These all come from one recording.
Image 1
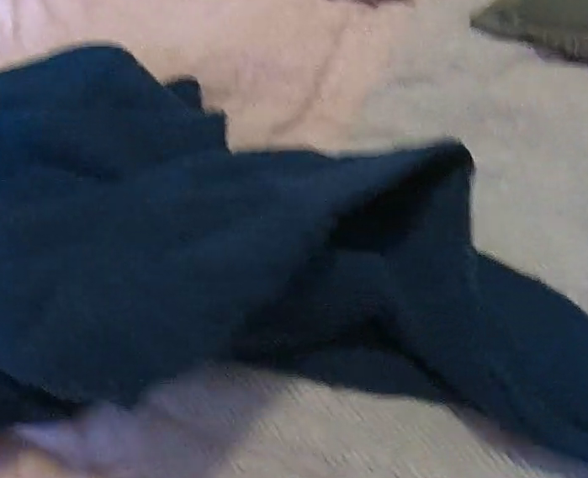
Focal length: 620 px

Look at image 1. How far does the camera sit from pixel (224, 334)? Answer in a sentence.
The z-distance from the camera to pixel (224, 334) is 32.3 centimeters.
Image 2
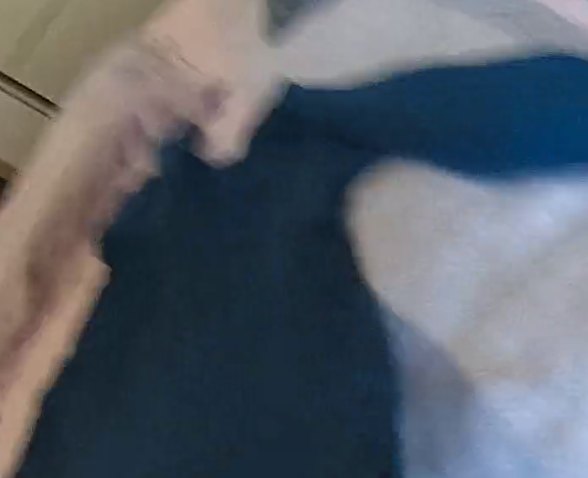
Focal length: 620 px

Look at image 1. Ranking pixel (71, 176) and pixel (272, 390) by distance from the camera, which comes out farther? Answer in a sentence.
Between pixel (272, 390) and pixel (71, 176), the one that lies farther from the camera is pixel (71, 176).
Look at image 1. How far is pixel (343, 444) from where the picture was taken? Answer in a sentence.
From the look of it, pixel (343, 444) is 31.1 centimeters from the camera.
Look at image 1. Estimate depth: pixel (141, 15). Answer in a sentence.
The camera is separated from pixel (141, 15) by 65.9 centimeters.
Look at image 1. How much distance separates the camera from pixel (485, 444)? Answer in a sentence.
Pixel (485, 444) sits 30.6 centimeters from the camera.
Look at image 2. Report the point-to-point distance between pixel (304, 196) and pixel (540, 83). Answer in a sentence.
A straight line from pixel (304, 196) to pixel (540, 83) would be 12.8 centimeters long.
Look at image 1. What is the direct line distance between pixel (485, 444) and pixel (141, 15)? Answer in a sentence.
As the crow flies, pixel (485, 444) to pixel (141, 15) is 57.2 centimeters.
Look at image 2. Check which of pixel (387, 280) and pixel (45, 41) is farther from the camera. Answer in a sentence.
For pixel (387, 280) versus pixel (45, 41), the deeper object is pixel (45, 41).
